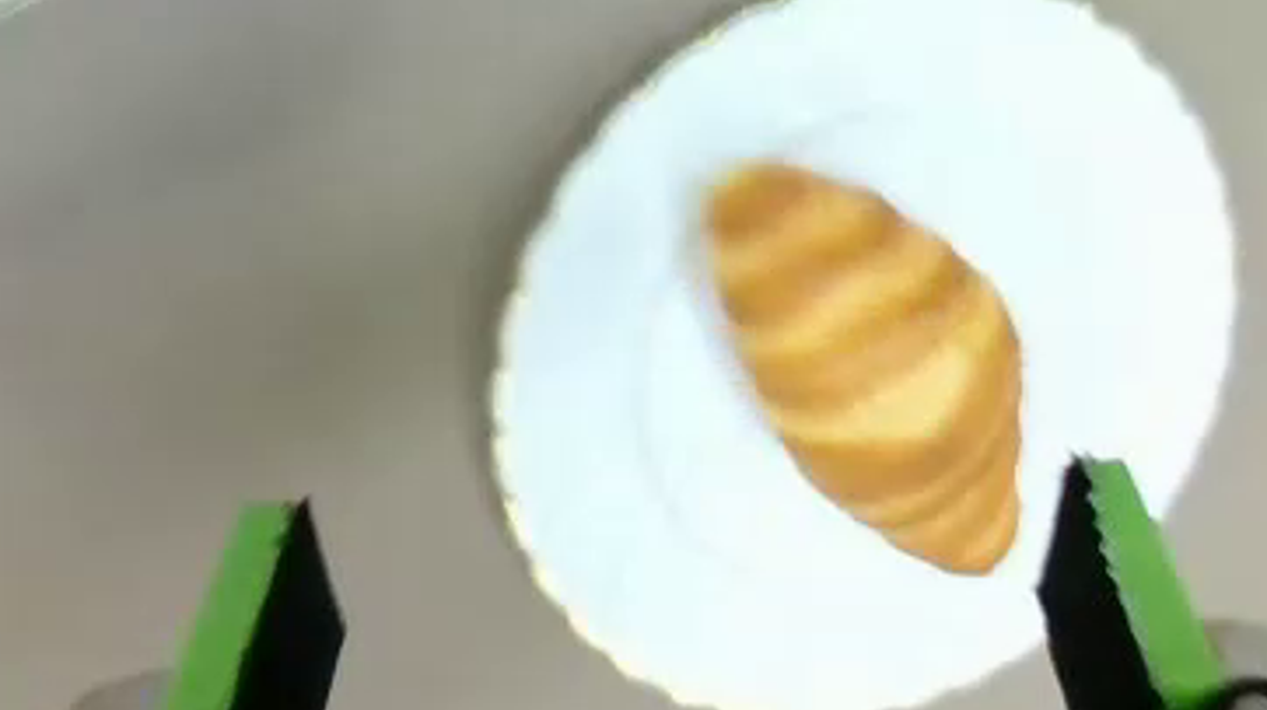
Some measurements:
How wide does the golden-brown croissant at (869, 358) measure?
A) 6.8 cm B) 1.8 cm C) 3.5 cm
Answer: A
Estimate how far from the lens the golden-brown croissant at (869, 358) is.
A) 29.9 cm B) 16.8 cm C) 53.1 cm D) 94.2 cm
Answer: A
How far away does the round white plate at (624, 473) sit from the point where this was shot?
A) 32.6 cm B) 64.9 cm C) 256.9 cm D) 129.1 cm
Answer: A
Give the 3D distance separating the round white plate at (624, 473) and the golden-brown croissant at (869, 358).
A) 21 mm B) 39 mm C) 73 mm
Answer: C
